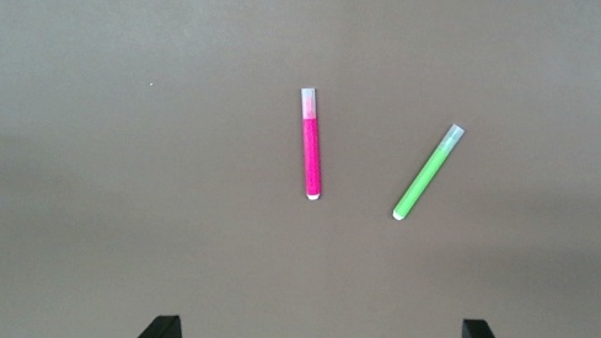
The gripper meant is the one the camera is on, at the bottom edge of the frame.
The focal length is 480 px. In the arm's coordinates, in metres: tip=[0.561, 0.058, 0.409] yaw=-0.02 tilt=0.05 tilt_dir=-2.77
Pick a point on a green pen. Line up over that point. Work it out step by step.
Green pen: pixel (455, 134)
Spot straight below the gripper: (362, 160)
Gap right in the picture ≈ 0.108 m
Gap up in the picture ≈ 0.032 m
Picture right, in the arm's axes = (cos(yaw), sin(yaw)) = (cos(-0.02), sin(-0.02)) = (1.000, -0.020)
Picture up, in the arm's axes = (-sin(yaw), cos(yaw)) = (0.020, 1.000)
Move = gap right × picture right + gap up × picture up = 0.108 × (1.000, -0.020) + 0.032 × (0.020, 1.000) = (0.109, 0.030) m
Goal = tip + move = (0.561, 0.058) + (0.109, 0.030) = (0.670, 0.088) m
Length of the move = √(0.109² + 0.030²) = 0.113 m
Already lined up (within 0.02 m)? 0.113 ≥ 0.02, so no
